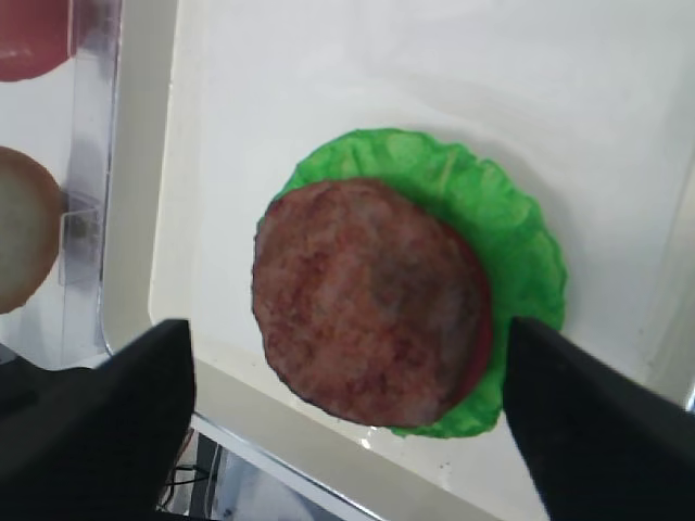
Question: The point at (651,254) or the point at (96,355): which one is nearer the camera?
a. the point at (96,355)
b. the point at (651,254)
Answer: b

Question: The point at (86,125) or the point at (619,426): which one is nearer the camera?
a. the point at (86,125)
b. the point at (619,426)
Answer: b

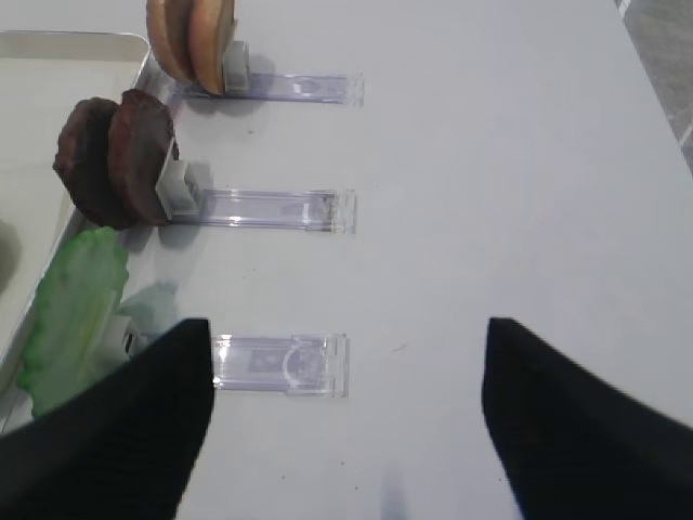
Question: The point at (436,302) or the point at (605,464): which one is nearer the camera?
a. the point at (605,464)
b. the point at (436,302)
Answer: a

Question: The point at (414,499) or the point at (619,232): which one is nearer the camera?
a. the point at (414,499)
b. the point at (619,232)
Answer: a

